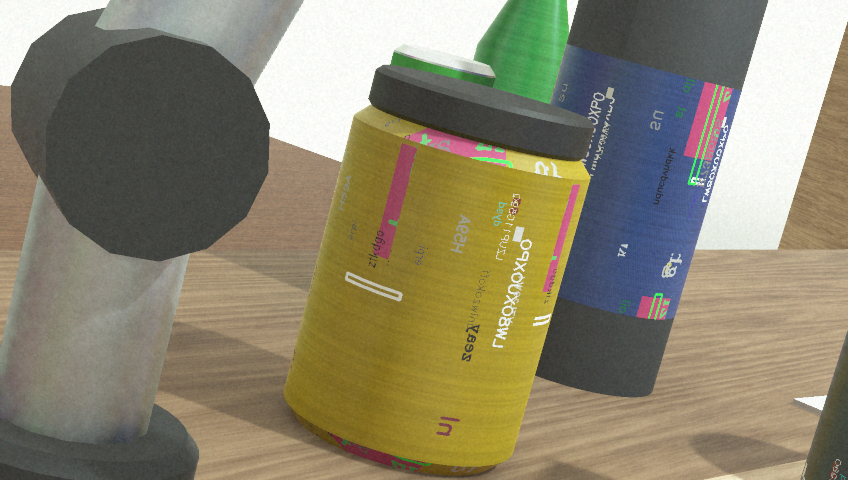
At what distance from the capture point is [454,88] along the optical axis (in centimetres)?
52.0

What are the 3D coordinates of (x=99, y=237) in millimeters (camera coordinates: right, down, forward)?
(-76, -1, 353)

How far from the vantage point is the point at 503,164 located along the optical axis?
1.664ft

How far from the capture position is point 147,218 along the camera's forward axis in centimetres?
35.6

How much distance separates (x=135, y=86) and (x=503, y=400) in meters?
0.229

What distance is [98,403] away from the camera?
37.3 centimetres

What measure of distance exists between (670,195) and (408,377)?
230mm

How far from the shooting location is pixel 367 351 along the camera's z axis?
20.51 inches

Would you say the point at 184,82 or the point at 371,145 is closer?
the point at 184,82

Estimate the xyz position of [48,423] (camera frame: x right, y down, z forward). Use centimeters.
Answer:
(-9.3, 4.5, 37.1)

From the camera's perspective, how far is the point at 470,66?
2.415ft

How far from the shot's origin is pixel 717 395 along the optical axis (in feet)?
2.555

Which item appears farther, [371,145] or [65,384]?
[371,145]

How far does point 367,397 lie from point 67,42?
0.196 metres

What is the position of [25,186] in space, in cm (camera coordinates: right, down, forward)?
(-109.4, -14.7, 411.8)

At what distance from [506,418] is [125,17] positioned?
236 mm

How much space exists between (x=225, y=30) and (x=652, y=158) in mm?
368

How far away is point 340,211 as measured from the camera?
53.4 centimetres

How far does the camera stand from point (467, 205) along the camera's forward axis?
508 millimetres

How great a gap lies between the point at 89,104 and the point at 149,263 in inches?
1.80
